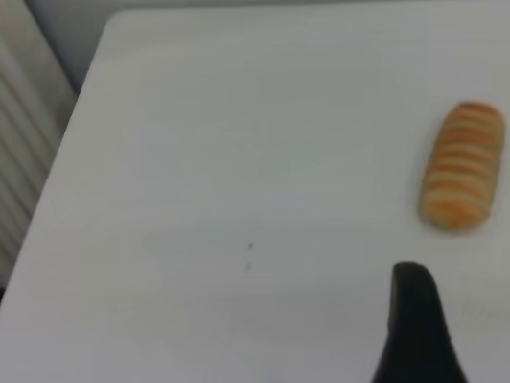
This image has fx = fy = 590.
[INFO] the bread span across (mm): 63
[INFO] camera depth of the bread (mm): 534
